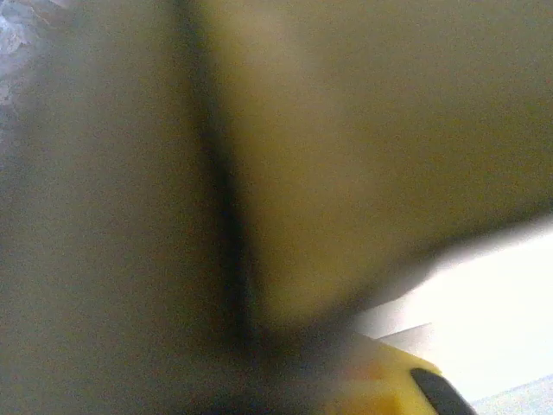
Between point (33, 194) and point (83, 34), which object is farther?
point (83, 34)

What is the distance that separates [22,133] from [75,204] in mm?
50

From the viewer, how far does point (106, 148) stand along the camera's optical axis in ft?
0.50

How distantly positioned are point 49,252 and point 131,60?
0.10 meters

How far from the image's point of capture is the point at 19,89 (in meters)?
0.17

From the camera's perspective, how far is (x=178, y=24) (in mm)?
179

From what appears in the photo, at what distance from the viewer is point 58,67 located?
170mm

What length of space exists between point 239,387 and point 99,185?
0.12 m

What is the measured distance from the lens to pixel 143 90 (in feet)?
0.54

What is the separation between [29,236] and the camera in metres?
0.14

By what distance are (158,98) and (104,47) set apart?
0.05m

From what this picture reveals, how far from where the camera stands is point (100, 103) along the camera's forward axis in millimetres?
162

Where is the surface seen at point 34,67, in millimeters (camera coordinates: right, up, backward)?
(-124, 71, -170)

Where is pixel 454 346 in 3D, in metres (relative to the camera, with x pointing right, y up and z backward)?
(0.061, -0.048, -0.118)

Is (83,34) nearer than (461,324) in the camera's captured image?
No

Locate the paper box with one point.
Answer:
[364, 156]

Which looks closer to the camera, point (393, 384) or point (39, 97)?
point (393, 384)

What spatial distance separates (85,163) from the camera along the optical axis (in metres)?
0.15
